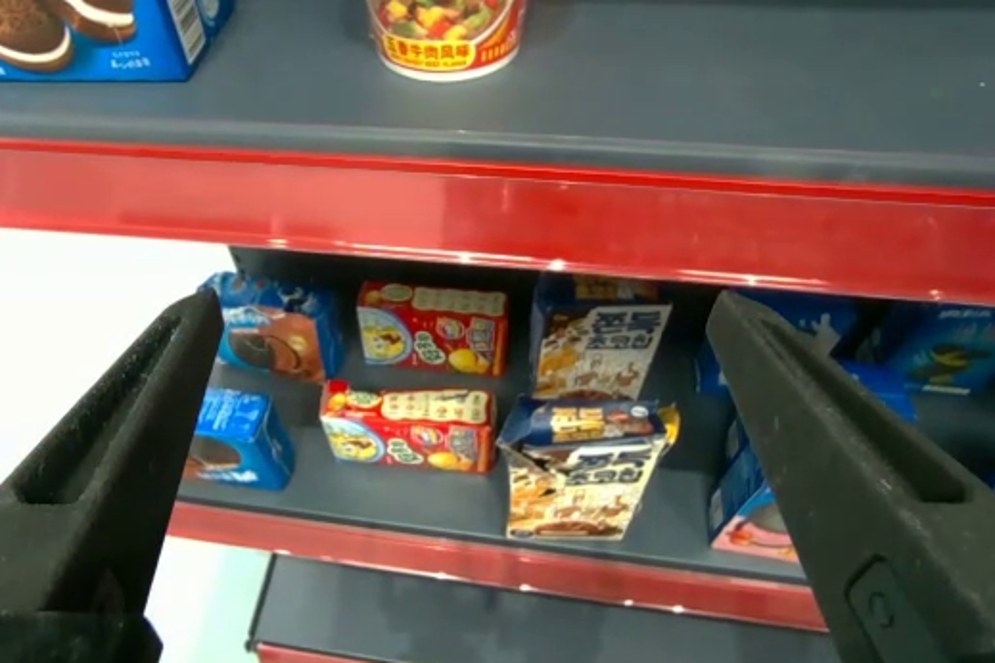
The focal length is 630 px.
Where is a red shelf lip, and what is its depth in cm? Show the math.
Pixel: (416, 186)
Edges: (417, 258), (424, 162)
Size in the image = sqrt((424 - 417)**2 + (258 - 162)**2) = 96 px
True size ~ 3.8 cm
Depth = focal length * true size / size in the image = 630 * 3.8 / 96 = 24.9 cm
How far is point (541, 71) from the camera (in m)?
0.258
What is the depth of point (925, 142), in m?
0.216
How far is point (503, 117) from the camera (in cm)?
23.7
